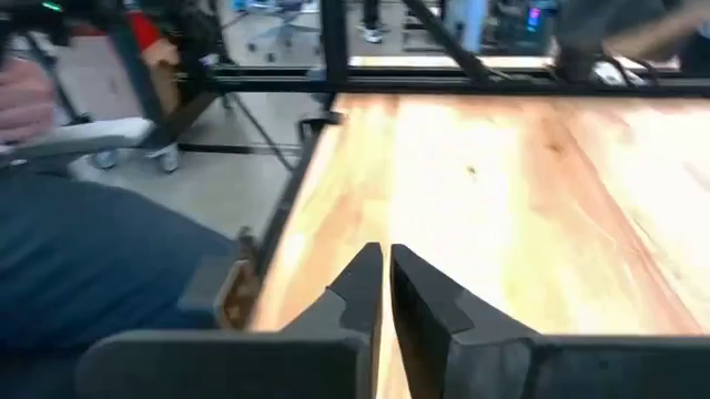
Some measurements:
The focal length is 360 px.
Check whether the distance from the camera to the point at (156, 173) exceeds 700mm.
Answer: Yes
Distance between the point at (449, 105) and the point at (239, 205) please
Measure in millimetres. Tell me briefly.
Answer: They're about 1172mm apart.
I'm trying to tell which is farther from the camera, the point at (476, 111) or the point at (107, 96). Tell me briefly.
Answer: It's the point at (107, 96).
dist the point at (476, 111) to the point at (107, 96)? Measure in millimetres. Tell me briefly.
Answer: About 1639mm apart.
What's the depth of the point at (298, 89) in this frame? Measure in millimetres. Tell me briefly.
Answer: The camera is 578mm from the point at (298, 89).
Work out how far the point at (650, 121) is from the camera's viewpoint. Measure in millimetres. Tell me briefly.
Answer: 461mm or so.
What is the depth value of the point at (449, 105)? Measure in millimetres. Tell me briefly.
Answer: Estimated at 521mm.
If I drew a straight line from the point at (650, 121) to the point at (156, 173), how long would it be? Measure in millimetres. Tell me briefly.
Answer: ~1821mm
